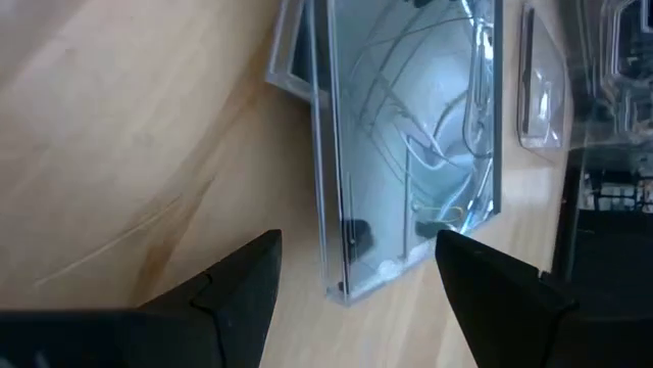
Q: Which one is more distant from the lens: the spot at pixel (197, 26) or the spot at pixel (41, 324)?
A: the spot at pixel (197, 26)
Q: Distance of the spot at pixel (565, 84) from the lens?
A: roughly 46.2 cm
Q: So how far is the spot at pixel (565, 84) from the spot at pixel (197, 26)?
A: roughly 53.7 cm
